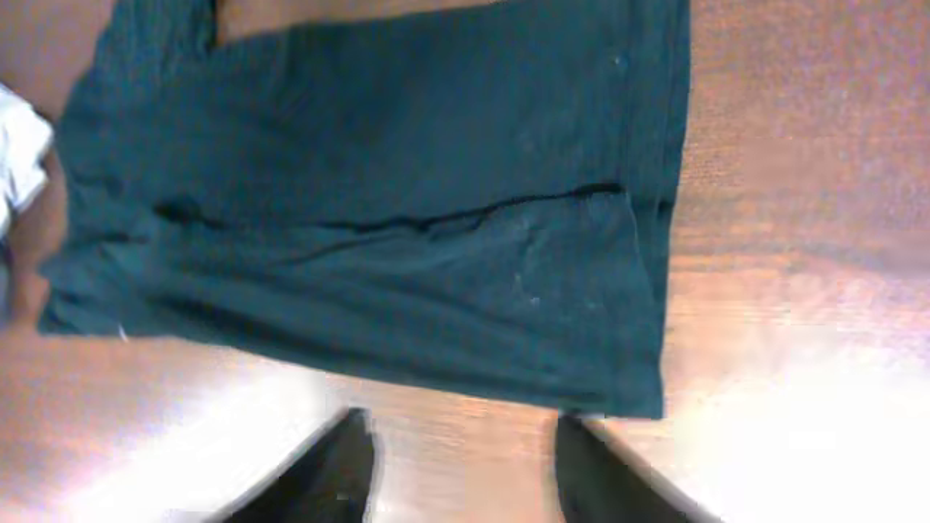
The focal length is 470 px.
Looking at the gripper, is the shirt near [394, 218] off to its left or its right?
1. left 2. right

1

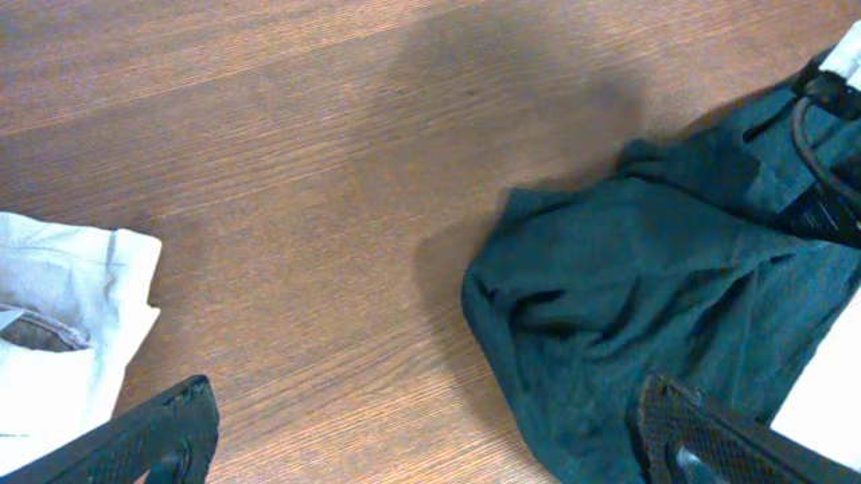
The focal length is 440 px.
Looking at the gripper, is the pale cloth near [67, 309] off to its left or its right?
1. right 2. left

2

